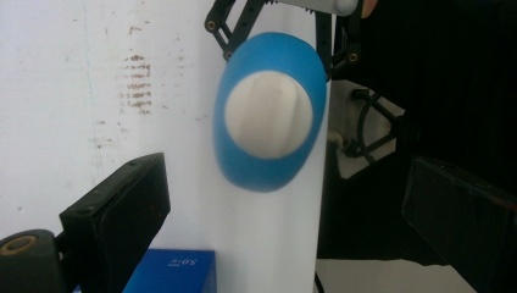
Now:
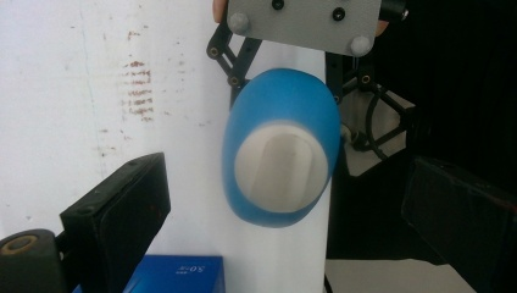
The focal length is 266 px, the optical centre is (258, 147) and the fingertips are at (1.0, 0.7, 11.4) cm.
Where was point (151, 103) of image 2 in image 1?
[150, 96]
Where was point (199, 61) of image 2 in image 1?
[198, 57]
